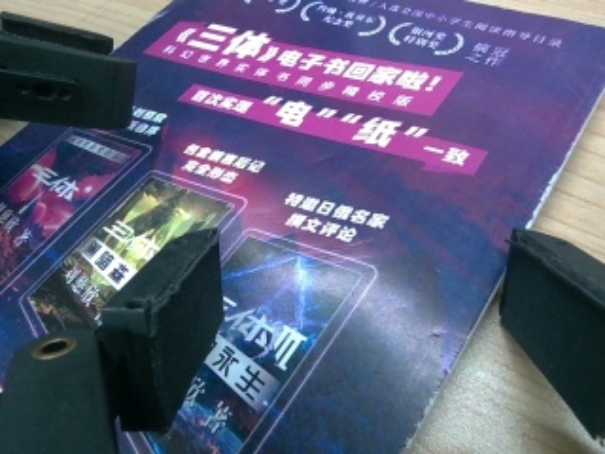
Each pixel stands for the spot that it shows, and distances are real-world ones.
Input: How far do you reckon the point at (590, 432) is from the point at (311, 341)? Roughly is fine.
Output: 0.06 meters.
Input: Give me the depth of the point at (186, 201). Roughly is fine.
Output: 0.13 meters.
Input: Quick check: how far is the point at (72, 154) from the point at (271, 286)? Roughly is fine.
Output: 0.10 meters.
Input: Can you estimate how far the point at (585, 224) is from the point at (483, 239)? Roughly is fine.
Output: 0.03 meters.
Input: Between the point at (72, 154) and the point at (271, 286), which is at greater depth?
Output: The point at (72, 154).
Input: From where the camera stands, is the point at (483, 239) or the point at (590, 432) closer?
Output: The point at (590, 432).
Input: Does the point at (585, 224) sit beyond the 0.077 meters mark from the camera? Yes or no?
Output: Yes.
